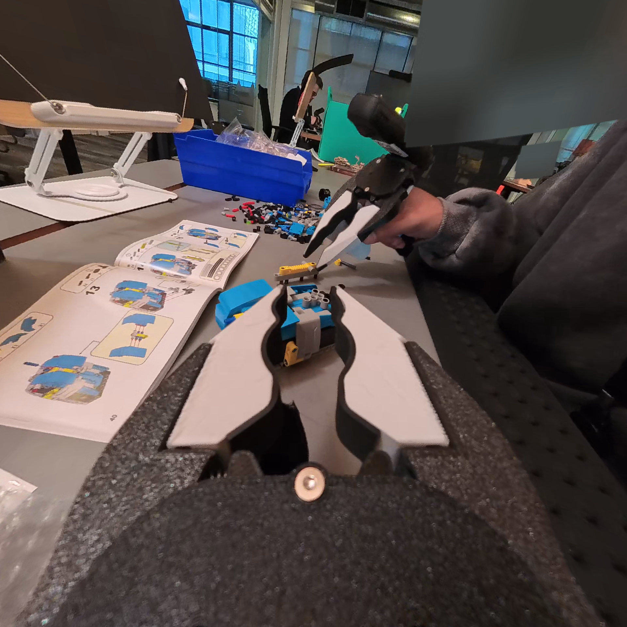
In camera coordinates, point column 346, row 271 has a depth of 41.5cm.
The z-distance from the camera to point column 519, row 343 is 31.1cm.
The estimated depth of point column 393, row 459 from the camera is 6.4cm.
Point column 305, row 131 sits 255.2cm from the camera.
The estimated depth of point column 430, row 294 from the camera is 37.2cm.
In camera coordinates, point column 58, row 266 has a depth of 28.9cm.
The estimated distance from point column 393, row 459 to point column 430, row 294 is 34.6cm.
